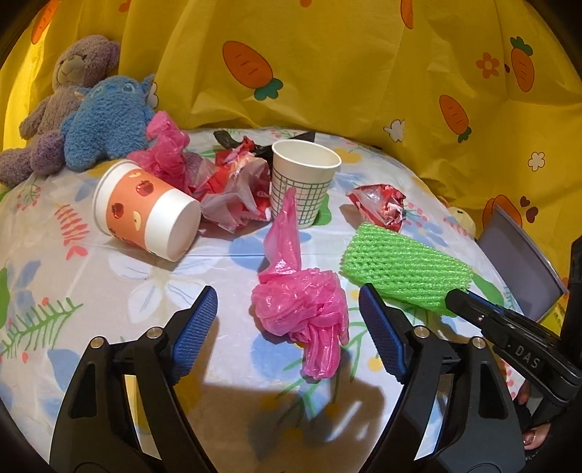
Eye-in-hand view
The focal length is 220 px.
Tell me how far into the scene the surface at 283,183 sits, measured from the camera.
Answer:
Maybe 20.0 cm.
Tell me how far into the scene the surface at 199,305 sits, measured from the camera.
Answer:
Maybe 9.4 cm.
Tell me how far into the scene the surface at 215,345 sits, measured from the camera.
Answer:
Maybe 12.5 cm.
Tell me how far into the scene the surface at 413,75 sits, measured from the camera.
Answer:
Maybe 36.1 cm.
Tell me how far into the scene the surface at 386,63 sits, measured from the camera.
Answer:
Maybe 30.2 cm.
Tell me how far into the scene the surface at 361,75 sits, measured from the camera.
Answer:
Maybe 34.1 cm.
